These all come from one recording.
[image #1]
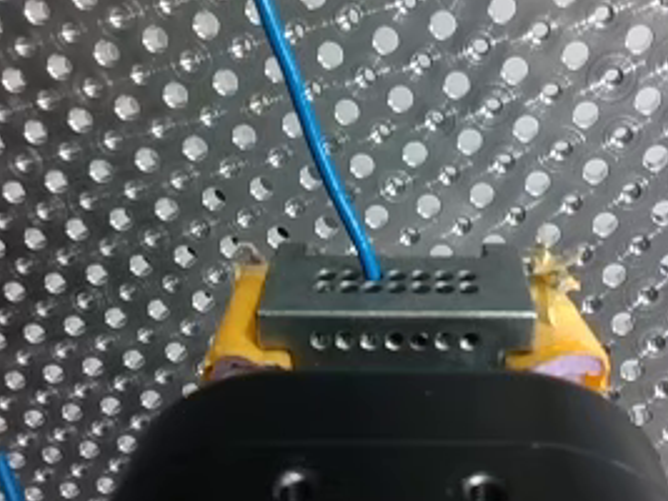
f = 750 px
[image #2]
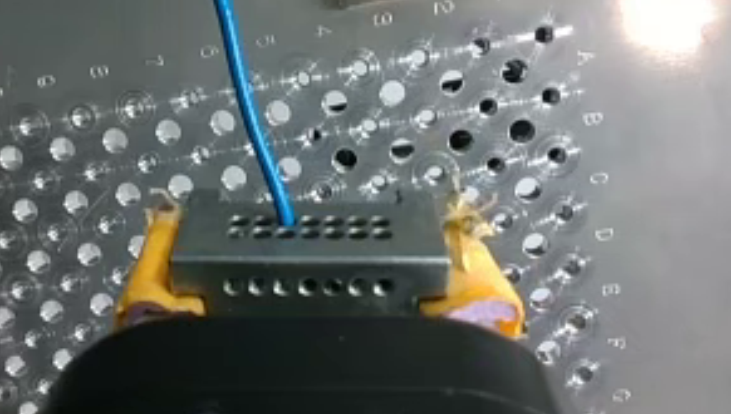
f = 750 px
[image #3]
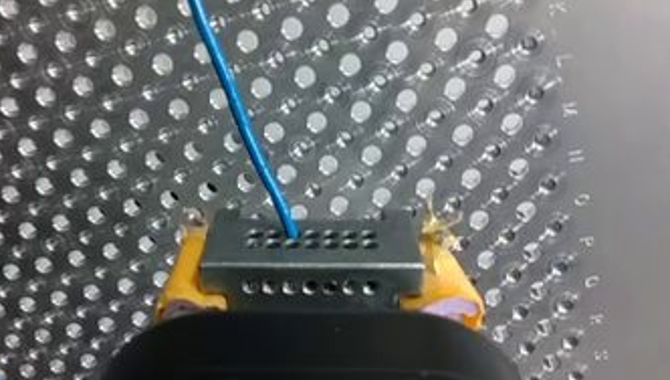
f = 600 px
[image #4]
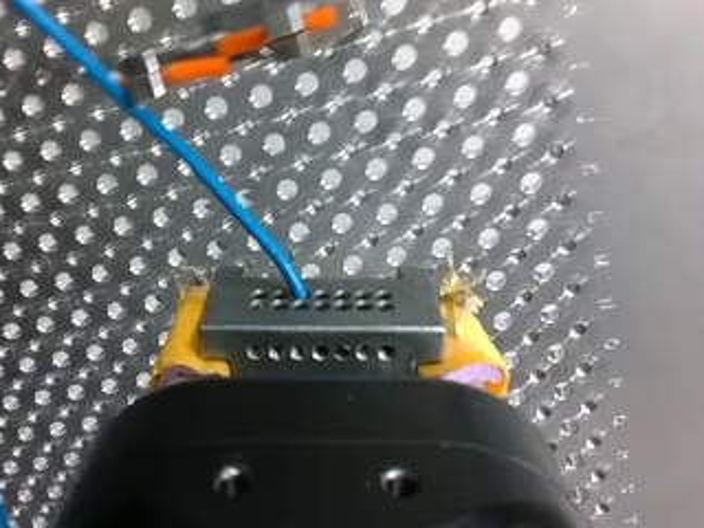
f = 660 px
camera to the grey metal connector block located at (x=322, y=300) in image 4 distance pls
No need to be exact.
I'd say 0.12 m.
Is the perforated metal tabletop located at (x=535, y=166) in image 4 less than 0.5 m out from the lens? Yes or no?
yes
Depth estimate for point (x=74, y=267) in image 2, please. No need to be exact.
Close to 0.28 m.
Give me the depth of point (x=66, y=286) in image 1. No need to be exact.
It's 0.32 m away.
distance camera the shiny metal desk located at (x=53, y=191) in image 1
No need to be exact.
Maybe 0.31 m.
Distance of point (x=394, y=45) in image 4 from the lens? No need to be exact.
0.26 m, roughly.
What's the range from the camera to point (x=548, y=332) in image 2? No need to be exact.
0.27 m from the camera.
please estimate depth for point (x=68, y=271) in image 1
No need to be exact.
It's roughly 0.32 m from the lens.
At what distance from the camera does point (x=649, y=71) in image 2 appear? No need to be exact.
0.25 m or so.
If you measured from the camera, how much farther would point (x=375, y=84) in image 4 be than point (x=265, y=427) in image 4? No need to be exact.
Around 0.19 m, I think.
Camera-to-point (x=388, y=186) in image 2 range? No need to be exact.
Approximately 0.26 m.
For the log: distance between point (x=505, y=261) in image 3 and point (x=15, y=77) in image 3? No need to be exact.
I get 0.24 m.
